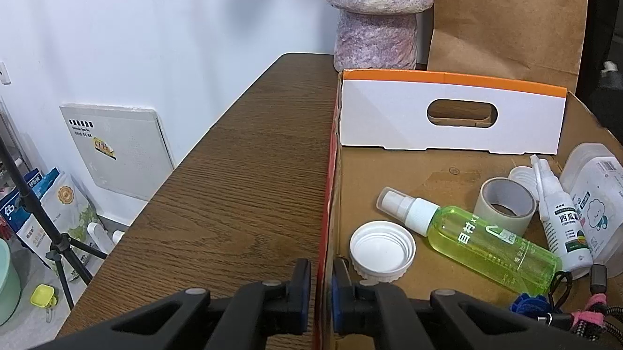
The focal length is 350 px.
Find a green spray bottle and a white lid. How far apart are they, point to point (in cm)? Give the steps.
Green spray bottle: at (486, 240), depth ~ 19.6 cm
White lid: at (382, 249), depth ~ 21.5 cm
Gap in the image plane ~ 6.3 cm
Depth gap = 21.5 - 19.6 = 1.9 cm
Total distance = sqrt(gap in the image plane**2 + depth gap**2) = sqrt(6.3**2 + 1.9**2) = 6.6 cm
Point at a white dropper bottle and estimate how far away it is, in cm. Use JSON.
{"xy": [559, 219], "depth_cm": 20.0}
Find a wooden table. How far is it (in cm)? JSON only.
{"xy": [238, 186], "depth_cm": 29.3}
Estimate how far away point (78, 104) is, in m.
0.791
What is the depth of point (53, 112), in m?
0.864
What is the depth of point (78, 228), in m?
1.060
